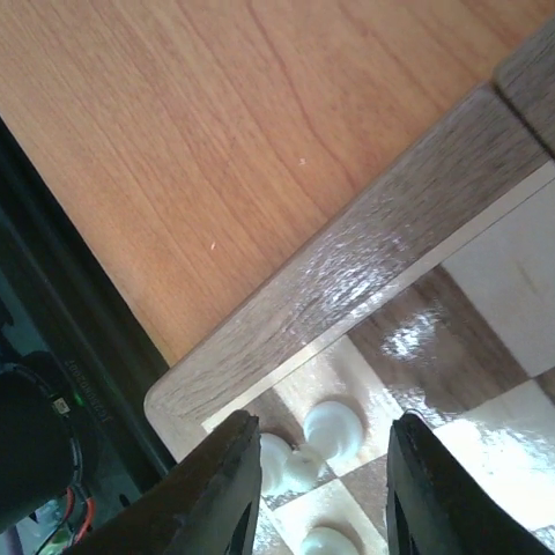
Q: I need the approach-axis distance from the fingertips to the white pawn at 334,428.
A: 1.7 cm
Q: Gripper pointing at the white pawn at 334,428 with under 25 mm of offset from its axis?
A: Yep
